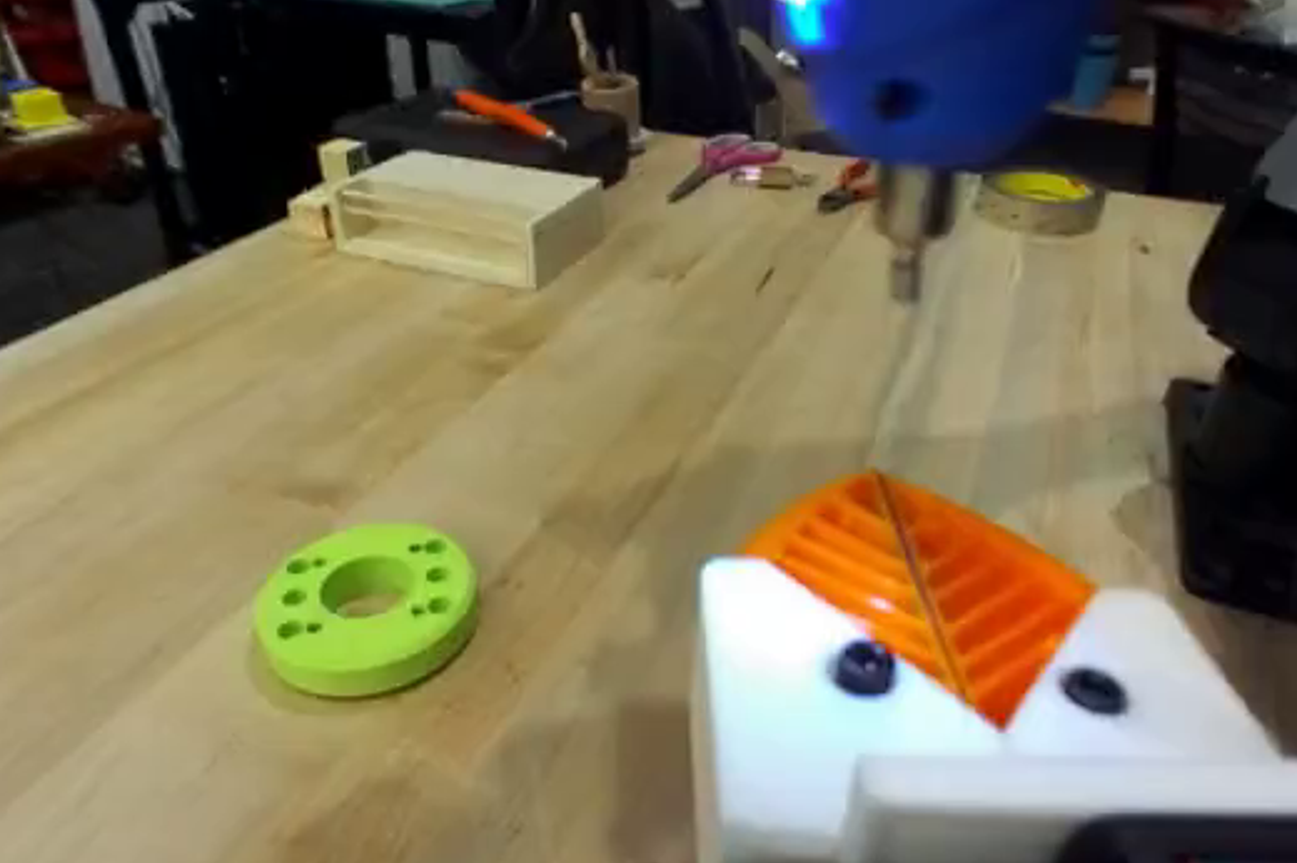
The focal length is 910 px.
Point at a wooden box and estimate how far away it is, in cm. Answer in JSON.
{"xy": [452, 218], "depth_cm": 68.8}
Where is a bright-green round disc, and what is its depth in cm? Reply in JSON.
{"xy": [365, 612], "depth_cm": 38.8}
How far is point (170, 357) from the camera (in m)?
0.581
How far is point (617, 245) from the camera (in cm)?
74.7
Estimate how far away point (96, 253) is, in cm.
285.1
